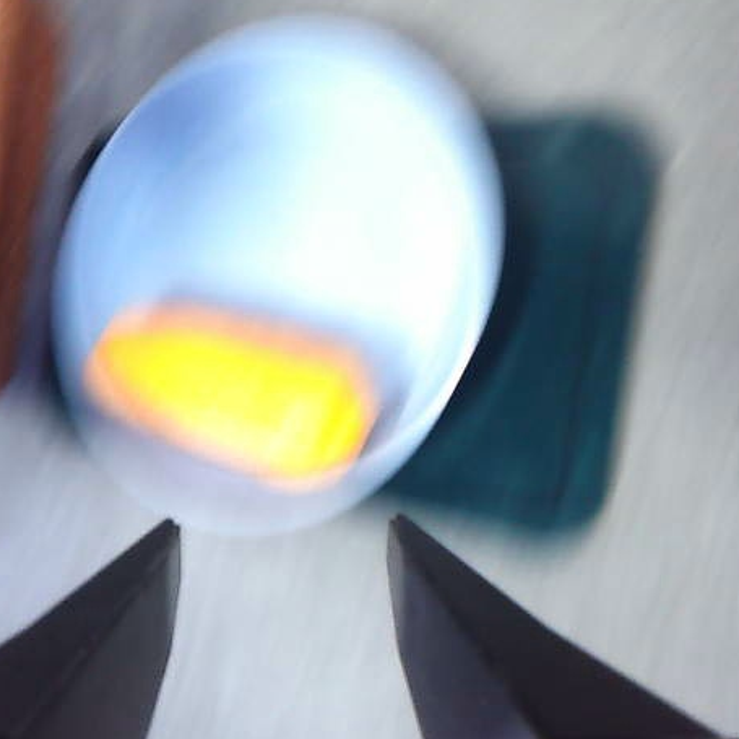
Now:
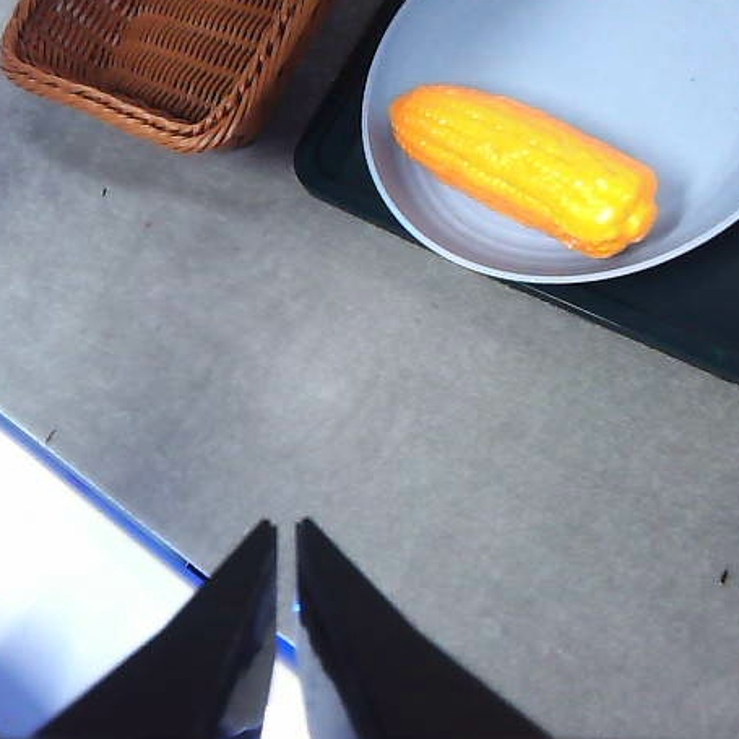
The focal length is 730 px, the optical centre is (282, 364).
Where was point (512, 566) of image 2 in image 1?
out of view
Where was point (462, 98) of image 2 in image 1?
[154, 332]
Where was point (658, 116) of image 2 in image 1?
[361, 282]
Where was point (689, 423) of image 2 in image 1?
hidden
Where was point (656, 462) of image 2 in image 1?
hidden
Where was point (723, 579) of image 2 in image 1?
out of view
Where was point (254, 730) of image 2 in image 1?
on the gripper
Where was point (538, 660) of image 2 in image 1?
out of view
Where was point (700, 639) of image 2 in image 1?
out of view
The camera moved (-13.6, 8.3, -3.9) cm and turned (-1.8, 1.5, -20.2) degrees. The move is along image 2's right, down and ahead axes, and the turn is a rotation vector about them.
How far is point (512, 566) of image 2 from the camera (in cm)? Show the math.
In image 1: out of view, so can't triangulate
Depth by eye ≈ 31.8 cm
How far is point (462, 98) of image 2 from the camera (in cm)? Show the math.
In image 1: (154, 332)
Lens distortion: small
Corrected for the turn = (154, 332) rotated by (1.8, -1.5, 20.2) degrees = (157, 263)
Parallax in x = 157 − 462 = -305 px
Pixels from centre = 157 − 282 = -125 px
Depth = (focal length × move right − pixels from centre × move ahead) ÷ parallax = (730 × (-13.6) − (-125) × (-3.9)) ÷ (-305) = (-9928 − 487.5) ÷ (-305) = -10415.5 ÷ (-305) = 34.1 cm
